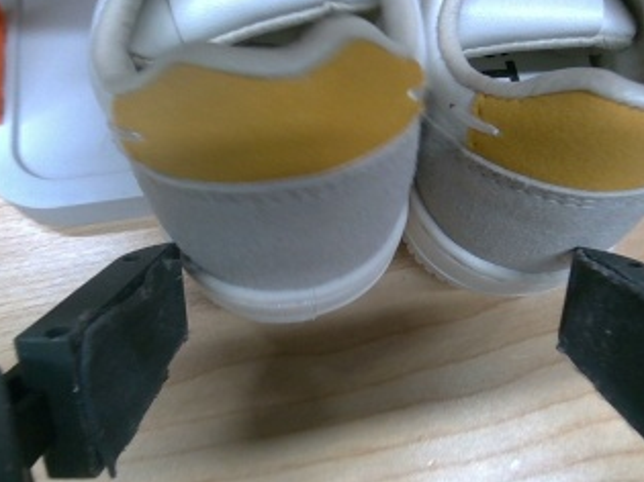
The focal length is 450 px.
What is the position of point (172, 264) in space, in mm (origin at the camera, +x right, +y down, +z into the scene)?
(-30, 5, 90)

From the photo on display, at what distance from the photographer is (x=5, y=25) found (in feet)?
0.47

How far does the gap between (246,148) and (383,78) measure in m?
0.02

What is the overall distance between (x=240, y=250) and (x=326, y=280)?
19 millimetres

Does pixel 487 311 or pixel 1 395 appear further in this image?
pixel 487 311

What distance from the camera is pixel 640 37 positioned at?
0.268ft

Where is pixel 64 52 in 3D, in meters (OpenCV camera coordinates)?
(-0.084, -0.062, 0.145)

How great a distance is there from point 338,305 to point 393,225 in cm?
2.2

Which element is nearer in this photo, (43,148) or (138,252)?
(138,252)

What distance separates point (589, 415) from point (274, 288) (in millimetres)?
105

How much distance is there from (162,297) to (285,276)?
0.02m

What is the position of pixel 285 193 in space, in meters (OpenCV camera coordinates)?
(-0.006, -0.008, 0.077)

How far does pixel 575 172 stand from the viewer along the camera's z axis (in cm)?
7.9

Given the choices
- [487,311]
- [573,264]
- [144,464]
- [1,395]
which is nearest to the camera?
[1,395]

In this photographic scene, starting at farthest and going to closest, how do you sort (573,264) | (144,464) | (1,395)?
(144,464) → (573,264) → (1,395)

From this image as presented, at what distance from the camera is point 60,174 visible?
132 mm

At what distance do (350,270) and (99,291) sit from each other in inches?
1.78

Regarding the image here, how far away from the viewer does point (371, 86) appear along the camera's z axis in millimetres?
62

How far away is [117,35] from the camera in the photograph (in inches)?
2.92

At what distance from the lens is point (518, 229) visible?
0.271 feet

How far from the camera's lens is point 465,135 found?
7.9cm

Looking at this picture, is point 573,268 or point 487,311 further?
point 487,311

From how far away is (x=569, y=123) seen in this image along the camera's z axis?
6.4 cm
